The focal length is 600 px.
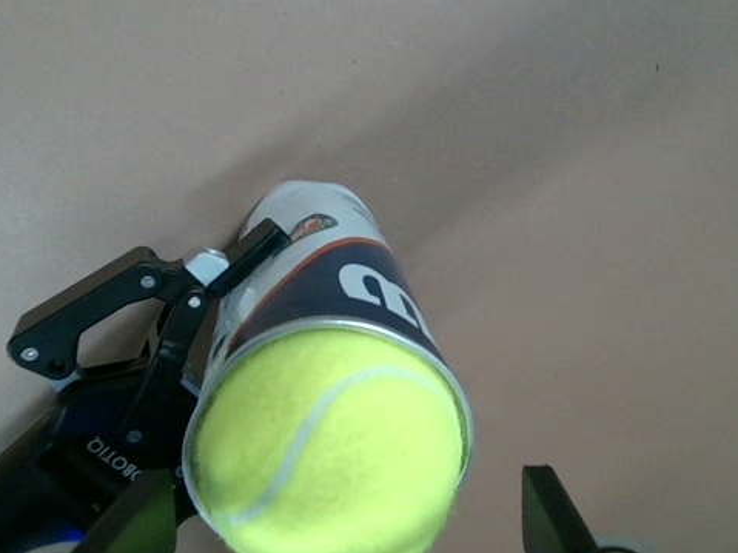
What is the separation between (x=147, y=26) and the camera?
0.302 m

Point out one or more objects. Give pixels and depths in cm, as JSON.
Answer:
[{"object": "yellow-green fuzzy tennis ball", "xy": [328, 462], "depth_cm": 13.9}]

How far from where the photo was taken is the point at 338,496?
0.453 feet

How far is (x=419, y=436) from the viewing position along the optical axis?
145 mm

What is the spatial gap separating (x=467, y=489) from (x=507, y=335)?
0.401 feet

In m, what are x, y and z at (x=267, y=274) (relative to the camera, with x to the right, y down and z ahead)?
(-0.035, -0.001, 0.207)

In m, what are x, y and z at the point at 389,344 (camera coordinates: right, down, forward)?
(0.005, 0.017, 0.149)

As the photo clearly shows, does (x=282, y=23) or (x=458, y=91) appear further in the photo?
(x=458, y=91)

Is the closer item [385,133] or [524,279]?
[385,133]

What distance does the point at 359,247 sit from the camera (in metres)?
0.214

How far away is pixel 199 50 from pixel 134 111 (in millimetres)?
47

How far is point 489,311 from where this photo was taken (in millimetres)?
384

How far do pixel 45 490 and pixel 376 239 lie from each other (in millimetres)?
156

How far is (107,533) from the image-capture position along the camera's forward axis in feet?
0.399

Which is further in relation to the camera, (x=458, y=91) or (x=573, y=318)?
(x=573, y=318)

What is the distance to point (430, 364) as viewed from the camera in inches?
5.98

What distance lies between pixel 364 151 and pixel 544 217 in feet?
0.397

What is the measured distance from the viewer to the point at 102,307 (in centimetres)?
22.5
